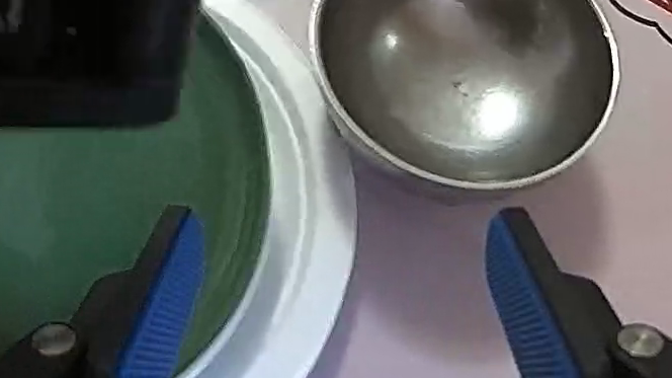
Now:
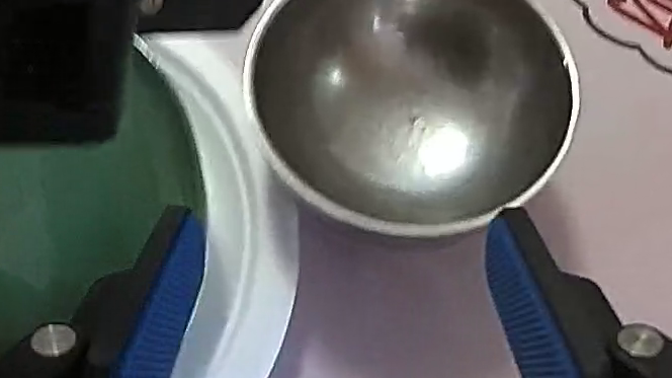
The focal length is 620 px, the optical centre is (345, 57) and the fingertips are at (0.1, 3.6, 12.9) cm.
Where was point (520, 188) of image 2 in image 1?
[566, 152]
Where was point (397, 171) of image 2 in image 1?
[452, 132]
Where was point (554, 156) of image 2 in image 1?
[597, 122]
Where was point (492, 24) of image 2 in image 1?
out of view
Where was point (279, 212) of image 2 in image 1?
[335, 174]
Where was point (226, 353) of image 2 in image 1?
[286, 311]
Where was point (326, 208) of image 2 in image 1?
[394, 161]
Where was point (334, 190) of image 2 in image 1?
[396, 148]
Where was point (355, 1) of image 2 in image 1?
out of view
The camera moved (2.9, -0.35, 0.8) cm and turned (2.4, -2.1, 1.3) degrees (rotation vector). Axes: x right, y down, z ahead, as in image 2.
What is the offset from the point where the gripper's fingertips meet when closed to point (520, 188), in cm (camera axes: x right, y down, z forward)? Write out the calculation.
Same point in image 1: (566, 152)
Lens distortion: too large to triangulate
Depth by eye: about 18.3 cm
Right of the camera: about 5.4 cm
Down from the camera: about 4.0 cm
Offset = (right, down, depth) - fingertips = (5.4, 4.0, 18.3) - (0.1, 3.6, 12.9) = (5.3, 0.4, 5.4) cm
Would the fingertips close on that exact spot? no
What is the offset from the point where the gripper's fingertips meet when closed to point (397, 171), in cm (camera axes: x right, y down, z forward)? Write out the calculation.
Same point in image 1: (452, 132)
Lens distortion: small
With the camera's turn undone = (452, 132) rotated by (-2.4, 2.1, -1.3) degrees = (478, 156)
Disparity in x = 478 - 397 = 81 px
Pixels from centre = 478 - 345 = 133 px
Depth = (focal length * move right - pixels from centre * move ahead) / disparity = (620 * 2.9 - 133 * 0.8) / 81 = (1798 - 106.4) / 81 = 1691.6 / 81 = 20.9 cm
Right of the camera = (x - centre x) * depth / focal length = (397 - 345) * 20.9 / 620 = 1.8 cm
Down from the camera = (y - centre y) * depth / focal length = (171 - 57) * 20.9 / 620 = 3.8 cm
Offset = (right, down, depth) - fingertips = (1.8, 3.8, 20.9) - (0.1, 3.6, 12.9) = (1.7, 0.2, 8.0) cm
Would the fingertips close on that exact spot? no
